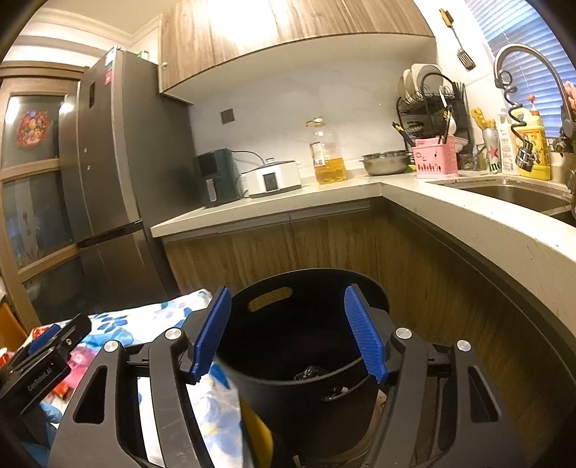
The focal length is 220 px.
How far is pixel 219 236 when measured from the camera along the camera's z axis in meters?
0.87

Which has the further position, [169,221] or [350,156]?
[350,156]

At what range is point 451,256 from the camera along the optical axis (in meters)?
0.31

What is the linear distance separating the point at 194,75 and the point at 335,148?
85.2 cm

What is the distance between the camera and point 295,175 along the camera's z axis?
1055 mm

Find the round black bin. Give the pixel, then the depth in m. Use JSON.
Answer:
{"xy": [306, 360], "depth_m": 0.397}

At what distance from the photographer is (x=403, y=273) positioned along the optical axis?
633 mm

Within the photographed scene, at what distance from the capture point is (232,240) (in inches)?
34.10

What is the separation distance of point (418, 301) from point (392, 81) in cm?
127.5

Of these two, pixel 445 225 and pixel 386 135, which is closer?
pixel 445 225

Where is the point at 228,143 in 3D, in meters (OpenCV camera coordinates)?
(-0.368, -0.589, 1.302)

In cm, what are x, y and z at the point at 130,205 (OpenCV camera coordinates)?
(-67.8, -13.3, 78.9)

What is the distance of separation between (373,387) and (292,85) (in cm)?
144.5

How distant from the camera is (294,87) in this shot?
1142 mm

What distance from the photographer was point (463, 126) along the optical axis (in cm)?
68.9

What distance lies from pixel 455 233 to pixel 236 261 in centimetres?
78.7

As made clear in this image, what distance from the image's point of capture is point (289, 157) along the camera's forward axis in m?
1.27

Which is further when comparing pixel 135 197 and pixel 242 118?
pixel 242 118
